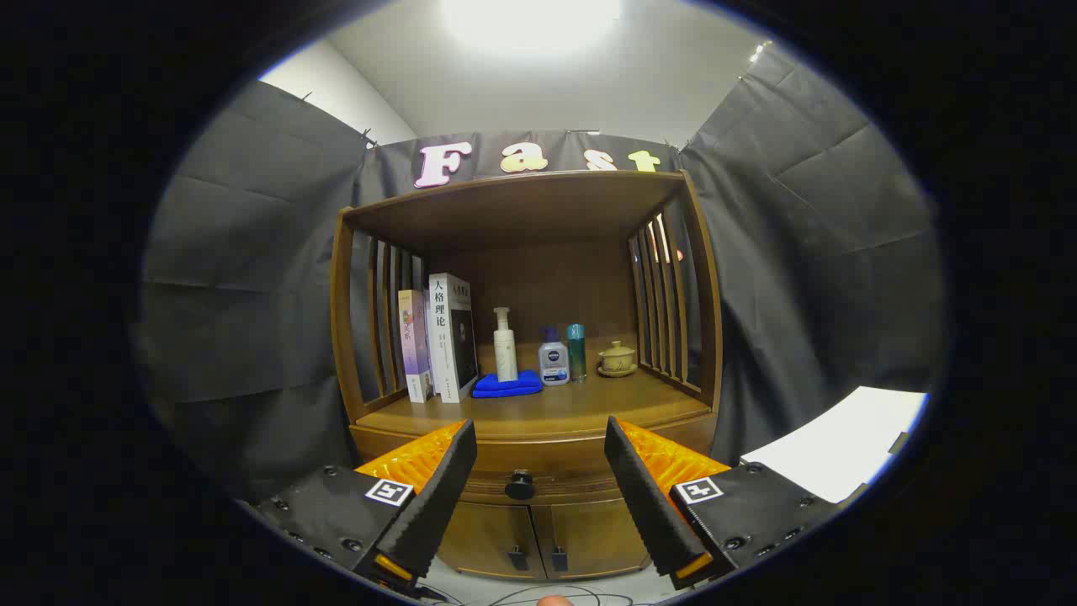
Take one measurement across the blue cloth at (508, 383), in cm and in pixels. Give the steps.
Physical size: about 12.6 cm
Opposite edges: (473, 388), (539, 380)
Apparent size = sqrt((539 - 473)^2 + (388 - 380)^2) = 66 px
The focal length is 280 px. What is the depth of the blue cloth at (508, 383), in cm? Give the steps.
Depth = focal length * physical size / apparent size = 280 * 12.6 / 66 = 53.5 cm
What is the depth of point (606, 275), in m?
0.659
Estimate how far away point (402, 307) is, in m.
0.452
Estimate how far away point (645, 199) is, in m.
0.411
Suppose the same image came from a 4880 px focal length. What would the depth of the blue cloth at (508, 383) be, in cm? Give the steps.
Depth = focal length * physical size / apparent size = 4880 * 12.6 / 66 = 931.6 cm
